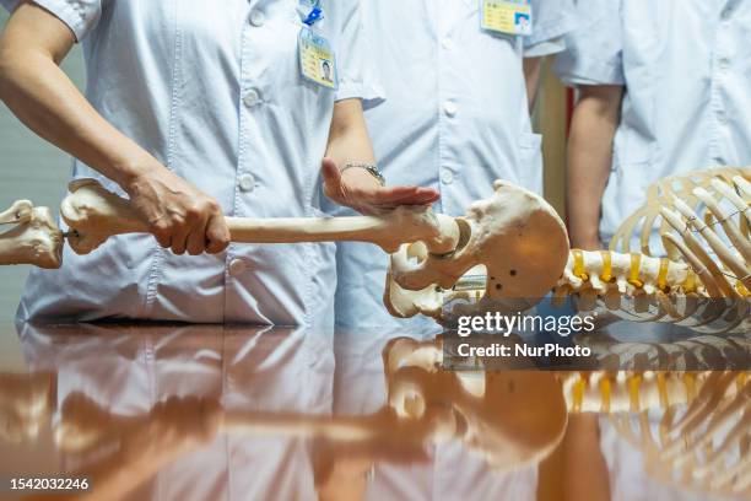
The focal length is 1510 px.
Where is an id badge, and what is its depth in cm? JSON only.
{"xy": [317, 59], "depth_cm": 200.0}
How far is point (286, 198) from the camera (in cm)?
197.2
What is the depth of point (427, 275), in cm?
170.4
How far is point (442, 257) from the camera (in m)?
1.692
